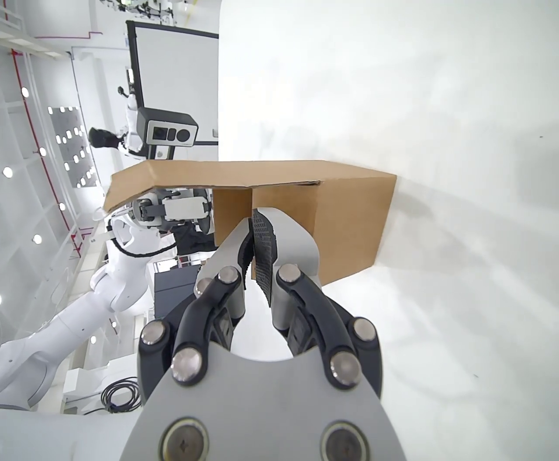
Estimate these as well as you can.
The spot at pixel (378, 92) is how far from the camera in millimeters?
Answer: 156 mm
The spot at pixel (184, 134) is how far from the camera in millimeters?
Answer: 276 mm
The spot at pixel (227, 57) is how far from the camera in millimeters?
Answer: 456 mm
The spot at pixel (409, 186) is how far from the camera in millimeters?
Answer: 145 mm
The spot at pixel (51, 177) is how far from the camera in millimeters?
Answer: 4642 mm
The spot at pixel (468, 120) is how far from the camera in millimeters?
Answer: 107 mm
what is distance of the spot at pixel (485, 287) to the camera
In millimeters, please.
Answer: 109 mm
